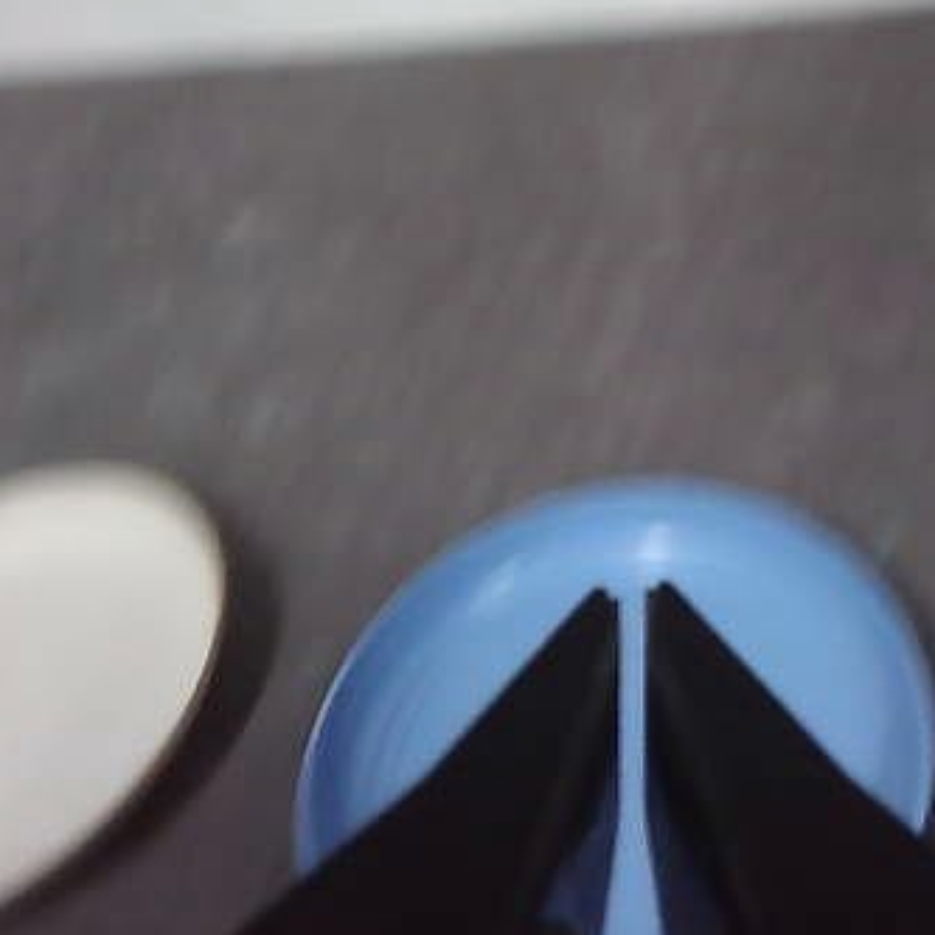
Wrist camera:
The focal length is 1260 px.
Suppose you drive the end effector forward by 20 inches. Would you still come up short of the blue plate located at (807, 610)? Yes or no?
no
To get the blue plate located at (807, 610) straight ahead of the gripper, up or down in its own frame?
down
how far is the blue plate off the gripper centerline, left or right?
2.4 inches to the right
